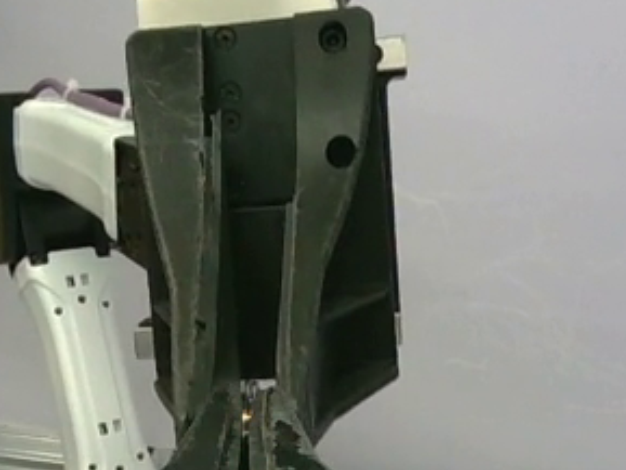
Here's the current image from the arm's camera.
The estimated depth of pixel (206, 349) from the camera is 18.1 centimetres.
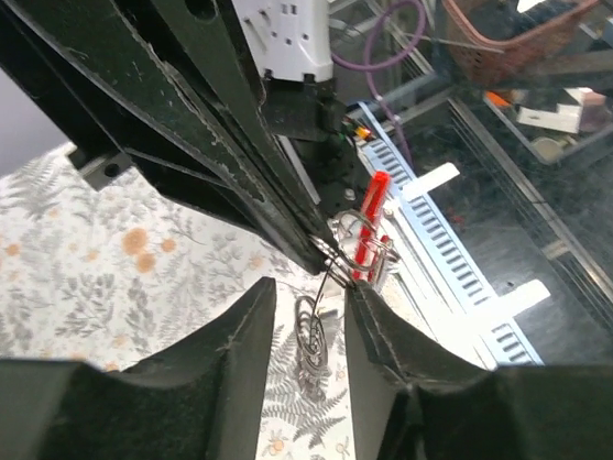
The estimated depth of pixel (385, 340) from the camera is 8.8 centimetres.
